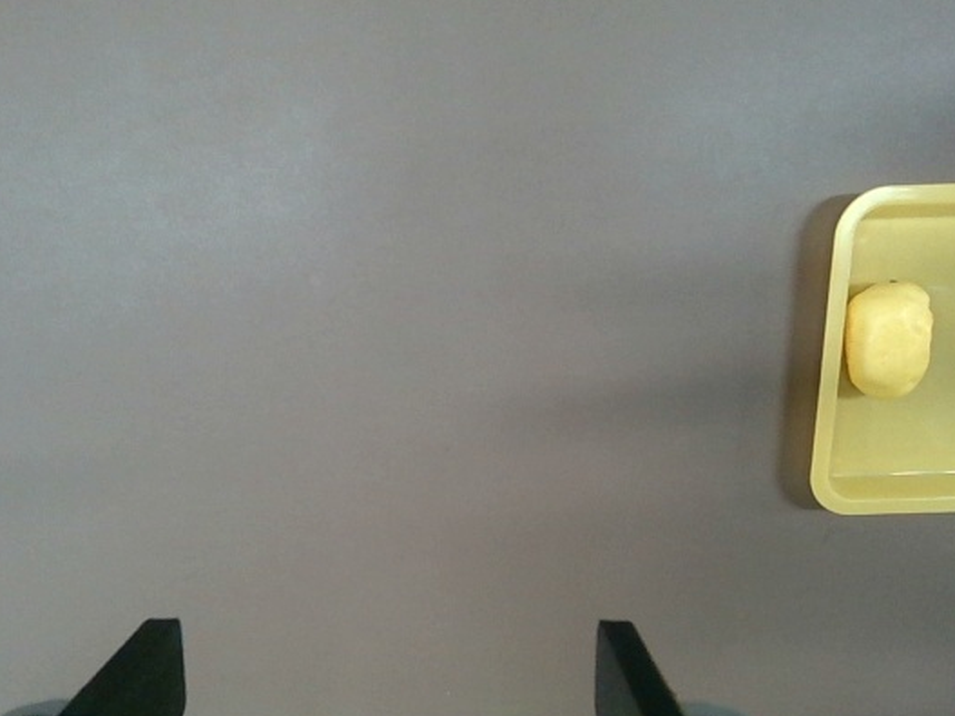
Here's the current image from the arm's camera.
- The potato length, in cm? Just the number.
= 8.7
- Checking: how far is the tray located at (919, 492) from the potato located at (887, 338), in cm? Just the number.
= 15.3
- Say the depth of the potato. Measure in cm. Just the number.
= 52.3
